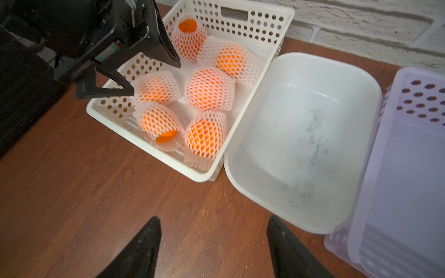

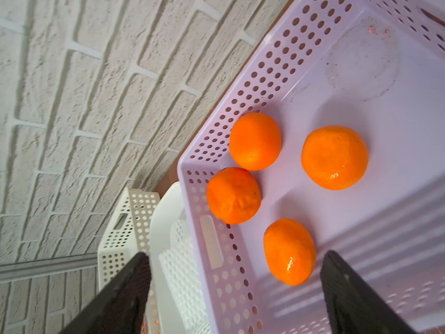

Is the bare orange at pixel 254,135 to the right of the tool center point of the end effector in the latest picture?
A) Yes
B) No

A

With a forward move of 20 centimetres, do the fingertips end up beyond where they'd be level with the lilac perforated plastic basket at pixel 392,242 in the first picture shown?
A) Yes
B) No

A

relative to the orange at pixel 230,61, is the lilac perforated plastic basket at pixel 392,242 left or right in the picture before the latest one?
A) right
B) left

A

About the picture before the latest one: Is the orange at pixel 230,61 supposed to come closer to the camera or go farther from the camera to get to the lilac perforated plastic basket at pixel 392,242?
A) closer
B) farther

A

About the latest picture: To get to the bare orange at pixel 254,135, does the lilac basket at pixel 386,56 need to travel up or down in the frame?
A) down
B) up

A

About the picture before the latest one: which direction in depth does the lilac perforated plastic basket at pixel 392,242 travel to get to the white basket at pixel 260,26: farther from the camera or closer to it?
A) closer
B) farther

B

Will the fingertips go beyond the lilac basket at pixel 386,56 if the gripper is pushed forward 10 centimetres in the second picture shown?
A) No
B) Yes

A

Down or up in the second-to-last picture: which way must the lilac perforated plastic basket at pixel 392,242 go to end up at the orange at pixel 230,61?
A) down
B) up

B

